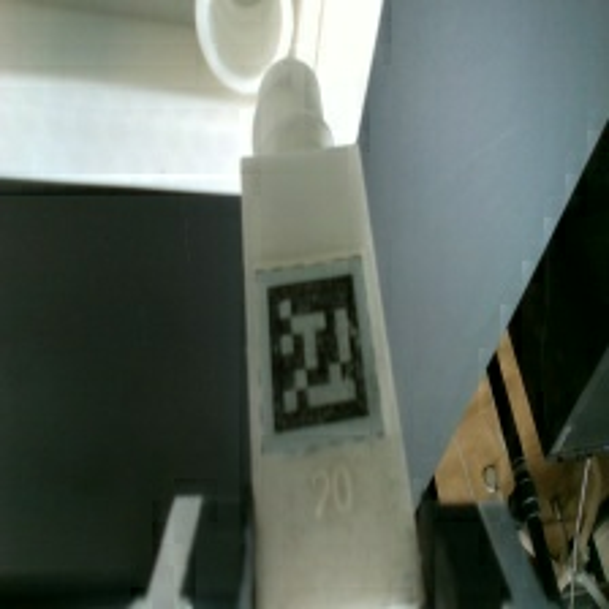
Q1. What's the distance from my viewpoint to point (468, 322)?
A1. Depth: 29.4 centimeters.

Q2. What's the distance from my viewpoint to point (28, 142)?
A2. Depth: 16.0 centimeters.

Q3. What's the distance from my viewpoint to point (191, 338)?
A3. Depth: 26.4 centimeters.

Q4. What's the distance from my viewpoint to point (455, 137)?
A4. Depth: 22.0 centimeters.

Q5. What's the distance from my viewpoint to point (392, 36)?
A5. Depth: 18.9 centimeters.

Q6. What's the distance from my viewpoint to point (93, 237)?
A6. Depth: 21.9 centimeters.

